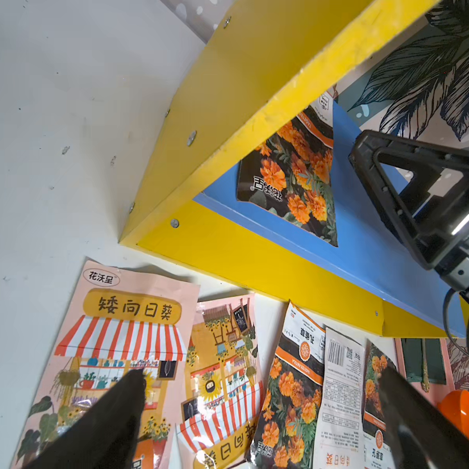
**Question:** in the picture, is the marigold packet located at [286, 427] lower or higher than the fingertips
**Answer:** lower

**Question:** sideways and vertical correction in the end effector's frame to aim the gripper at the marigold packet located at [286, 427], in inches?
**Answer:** 1.2 inches right, 10.1 inches down

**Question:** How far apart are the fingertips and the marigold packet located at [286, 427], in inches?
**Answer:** 11.3 inches

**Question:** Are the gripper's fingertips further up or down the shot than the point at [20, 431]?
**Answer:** up

